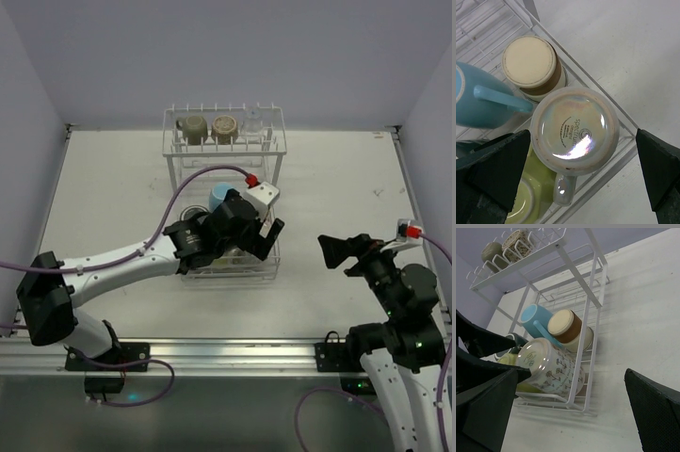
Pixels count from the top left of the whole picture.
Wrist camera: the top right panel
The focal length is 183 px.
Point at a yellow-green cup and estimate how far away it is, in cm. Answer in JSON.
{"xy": [527, 198], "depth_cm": 16.7}
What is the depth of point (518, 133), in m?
0.137
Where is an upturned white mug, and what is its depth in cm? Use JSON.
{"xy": [574, 126], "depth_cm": 17.2}
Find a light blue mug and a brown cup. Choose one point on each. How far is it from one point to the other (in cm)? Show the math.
Light blue mug: pixel (465, 100), depth: about 19.0 cm
Brown cup: pixel (532, 65), depth: about 21.0 cm
Gap in the image plane: about 7.8 cm
Depth gap = 21.0 - 19.0 = 2.0 cm
Straight-line distance = sqrt(gap in the image plane^2 + depth gap^2) = sqrt(7.8^2 + 2.0^2) = 8.1 cm
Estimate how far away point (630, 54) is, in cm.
35.5
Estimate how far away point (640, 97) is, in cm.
34.4
